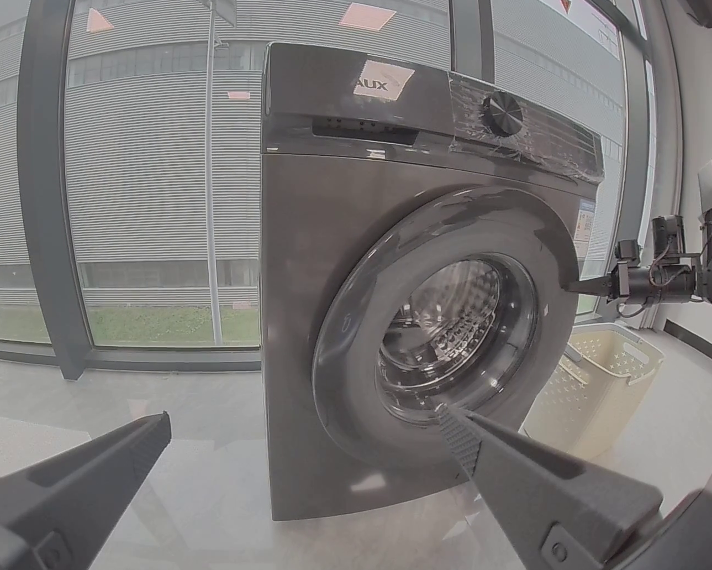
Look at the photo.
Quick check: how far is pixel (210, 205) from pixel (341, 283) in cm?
71.0 cm.

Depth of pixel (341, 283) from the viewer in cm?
33.9 cm.

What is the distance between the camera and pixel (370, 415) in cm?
39.1 cm.

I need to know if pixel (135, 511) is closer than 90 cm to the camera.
Yes.

